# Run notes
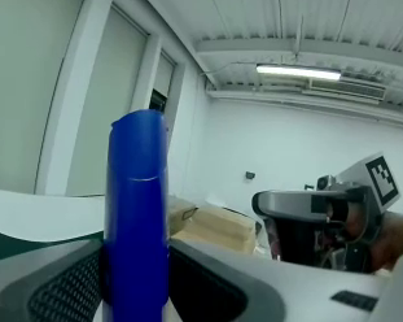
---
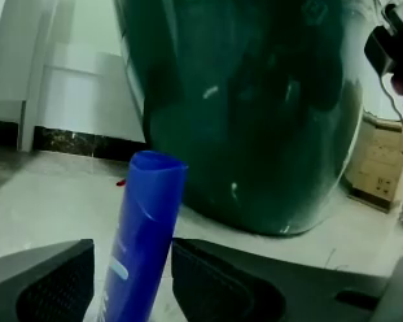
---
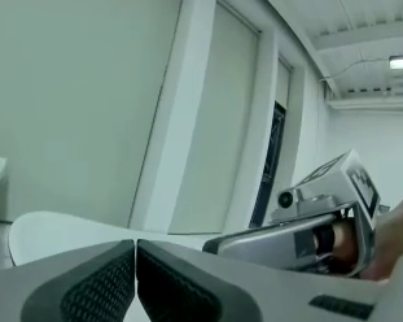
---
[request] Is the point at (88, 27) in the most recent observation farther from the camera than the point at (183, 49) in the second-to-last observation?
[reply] Yes
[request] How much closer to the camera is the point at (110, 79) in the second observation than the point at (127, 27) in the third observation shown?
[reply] 0.38m
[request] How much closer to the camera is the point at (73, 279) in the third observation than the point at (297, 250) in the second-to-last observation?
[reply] 0.38m
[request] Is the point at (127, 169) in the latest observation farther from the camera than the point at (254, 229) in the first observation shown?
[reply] No
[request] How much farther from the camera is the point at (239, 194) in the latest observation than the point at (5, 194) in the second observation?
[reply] 1.71m
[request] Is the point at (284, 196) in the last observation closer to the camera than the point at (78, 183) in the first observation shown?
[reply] Yes
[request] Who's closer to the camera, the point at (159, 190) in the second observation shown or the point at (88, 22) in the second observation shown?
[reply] The point at (159, 190) in the second observation shown
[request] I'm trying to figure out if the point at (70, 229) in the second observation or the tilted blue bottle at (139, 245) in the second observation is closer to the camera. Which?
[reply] The tilted blue bottle at (139, 245) in the second observation
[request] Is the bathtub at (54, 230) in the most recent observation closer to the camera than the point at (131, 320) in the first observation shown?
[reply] No
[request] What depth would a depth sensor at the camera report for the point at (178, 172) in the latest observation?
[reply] 1.30m
